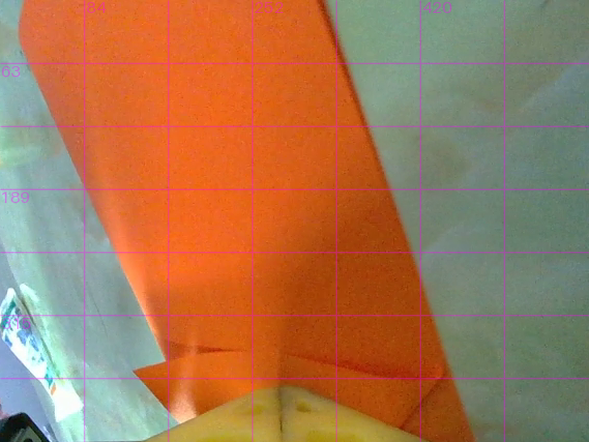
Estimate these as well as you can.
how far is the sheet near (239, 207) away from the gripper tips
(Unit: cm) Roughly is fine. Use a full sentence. The sheet near (239, 207) lies roughly 5 cm from the fingertips.
